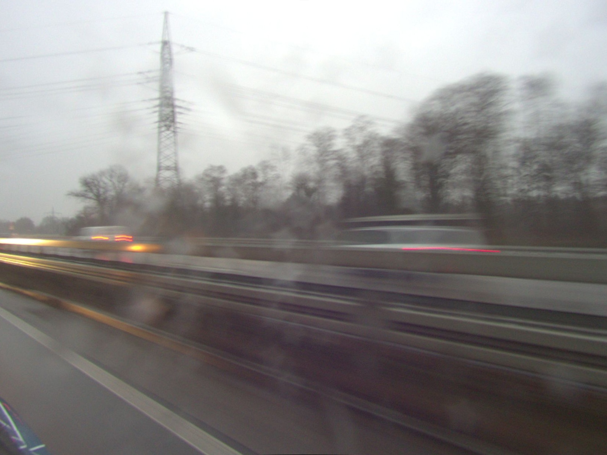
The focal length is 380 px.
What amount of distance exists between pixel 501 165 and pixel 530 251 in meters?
38.3

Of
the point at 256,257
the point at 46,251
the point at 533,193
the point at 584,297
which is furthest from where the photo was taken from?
the point at 533,193

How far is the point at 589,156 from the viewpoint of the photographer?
31860 millimetres

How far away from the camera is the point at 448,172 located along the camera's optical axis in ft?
157

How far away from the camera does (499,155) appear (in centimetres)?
3290

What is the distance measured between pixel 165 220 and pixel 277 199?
23.8 metres

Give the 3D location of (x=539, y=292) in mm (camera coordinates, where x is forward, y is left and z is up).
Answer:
(2907, -1823, -492)

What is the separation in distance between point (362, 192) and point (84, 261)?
141ft

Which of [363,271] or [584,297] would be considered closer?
[584,297]

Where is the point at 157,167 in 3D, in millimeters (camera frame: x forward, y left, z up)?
(3164, 1215, 489)

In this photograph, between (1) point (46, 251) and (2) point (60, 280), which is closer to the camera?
(2) point (60, 280)

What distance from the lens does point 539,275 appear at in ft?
9.16

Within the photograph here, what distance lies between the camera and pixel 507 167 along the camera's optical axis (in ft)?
119

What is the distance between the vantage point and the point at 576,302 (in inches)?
119

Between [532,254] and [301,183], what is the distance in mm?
57442

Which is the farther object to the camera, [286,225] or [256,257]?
[286,225]

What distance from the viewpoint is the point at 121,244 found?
25466mm

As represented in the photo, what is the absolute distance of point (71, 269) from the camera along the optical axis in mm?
8338

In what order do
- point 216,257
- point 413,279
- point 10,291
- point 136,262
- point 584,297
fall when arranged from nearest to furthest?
point 584,297
point 413,279
point 216,257
point 136,262
point 10,291

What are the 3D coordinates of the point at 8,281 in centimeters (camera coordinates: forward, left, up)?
(990, 766, -135)

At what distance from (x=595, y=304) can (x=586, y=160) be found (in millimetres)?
37579

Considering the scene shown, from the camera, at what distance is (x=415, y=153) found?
37.1 m

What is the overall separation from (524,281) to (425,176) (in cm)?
3849
